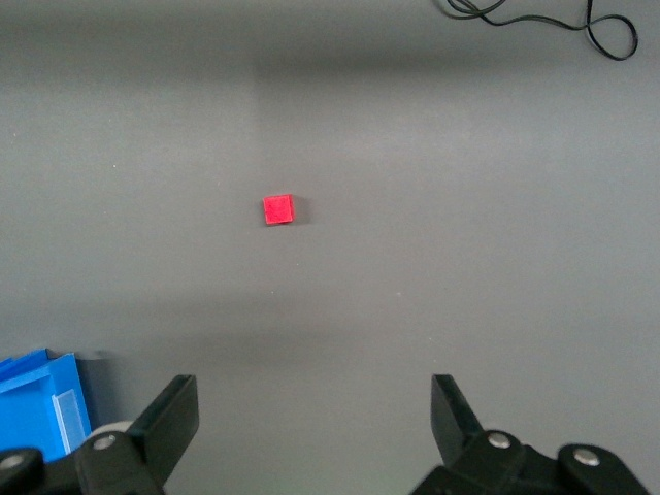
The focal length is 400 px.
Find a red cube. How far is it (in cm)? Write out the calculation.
Location: (278, 206)
Opposite edges: (264, 211), (293, 207)
Span in pixels = √((293 - 264)² + (211 - 207)²) = 29 px
True span ≈ 4.2 cm
Depth = focal length · true span / span in pixels = 400 · 4.2 / 29 = 57.9 cm
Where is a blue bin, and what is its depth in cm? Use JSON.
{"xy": [44, 417], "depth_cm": 58.0}
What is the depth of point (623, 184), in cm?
56.5
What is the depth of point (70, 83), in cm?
55.9
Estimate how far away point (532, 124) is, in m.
0.555
